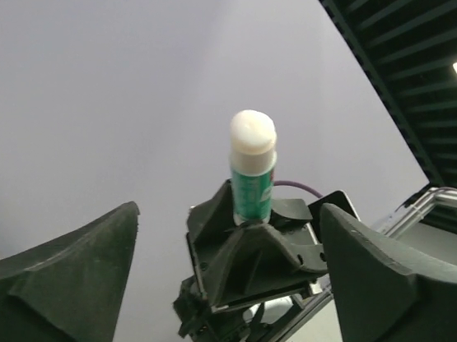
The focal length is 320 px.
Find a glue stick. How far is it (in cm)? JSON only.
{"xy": [253, 132], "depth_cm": 11.8}
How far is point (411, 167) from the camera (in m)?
0.887
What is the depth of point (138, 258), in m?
0.776
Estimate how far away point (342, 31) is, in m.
2.615
